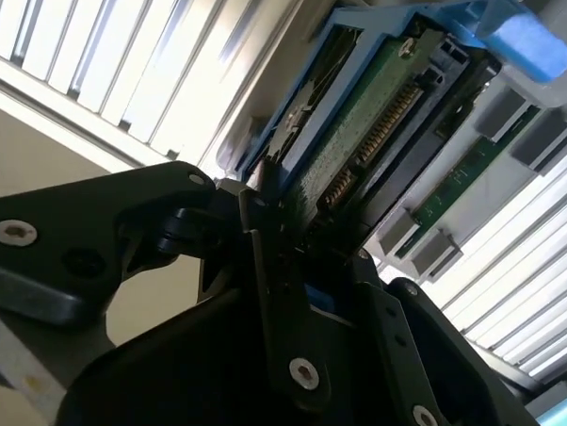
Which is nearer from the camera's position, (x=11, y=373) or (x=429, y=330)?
(x=11, y=373)

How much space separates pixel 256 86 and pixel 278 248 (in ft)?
0.629

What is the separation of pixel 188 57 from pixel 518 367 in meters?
0.426

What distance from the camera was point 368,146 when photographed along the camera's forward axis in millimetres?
111

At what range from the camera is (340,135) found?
0.410 feet

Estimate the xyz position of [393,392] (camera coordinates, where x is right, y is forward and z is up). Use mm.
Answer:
(21, 72, -35)

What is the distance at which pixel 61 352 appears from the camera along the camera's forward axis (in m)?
0.060

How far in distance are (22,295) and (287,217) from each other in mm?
85

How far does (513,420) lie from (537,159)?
22.0 centimetres

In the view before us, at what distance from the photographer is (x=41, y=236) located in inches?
2.68

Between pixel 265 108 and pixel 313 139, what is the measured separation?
0.143 m

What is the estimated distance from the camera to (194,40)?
0.253 metres

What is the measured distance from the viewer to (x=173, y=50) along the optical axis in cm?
25.7

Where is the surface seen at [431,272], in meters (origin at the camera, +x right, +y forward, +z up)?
(0.119, 0.301, -0.048)

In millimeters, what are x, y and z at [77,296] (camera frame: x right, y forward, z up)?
(-35, 62, -14)

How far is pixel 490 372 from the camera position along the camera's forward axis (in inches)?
3.76

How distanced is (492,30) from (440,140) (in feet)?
0.096

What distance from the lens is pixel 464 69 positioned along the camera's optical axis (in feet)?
0.322

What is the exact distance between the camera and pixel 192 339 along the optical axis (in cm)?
7.2

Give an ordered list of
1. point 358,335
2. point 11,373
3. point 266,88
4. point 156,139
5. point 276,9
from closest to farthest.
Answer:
point 11,373, point 358,335, point 276,9, point 266,88, point 156,139

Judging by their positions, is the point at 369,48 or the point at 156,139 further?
the point at 156,139

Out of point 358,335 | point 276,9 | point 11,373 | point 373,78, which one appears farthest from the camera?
point 276,9

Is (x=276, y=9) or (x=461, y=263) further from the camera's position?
(x=461, y=263)
